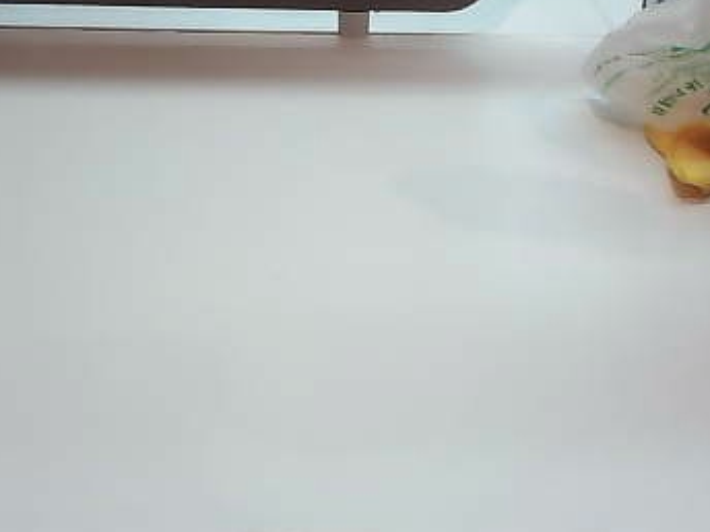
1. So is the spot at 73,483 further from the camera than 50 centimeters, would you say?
no
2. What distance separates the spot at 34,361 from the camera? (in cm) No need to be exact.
approximately 37 centimeters
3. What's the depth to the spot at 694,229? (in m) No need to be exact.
approximately 0.46 meters
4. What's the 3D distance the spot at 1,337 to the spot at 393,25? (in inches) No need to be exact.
approximately 17 inches
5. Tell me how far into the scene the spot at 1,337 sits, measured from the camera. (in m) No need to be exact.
approximately 0.38 meters
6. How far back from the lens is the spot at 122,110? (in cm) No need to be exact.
approximately 57 centimeters
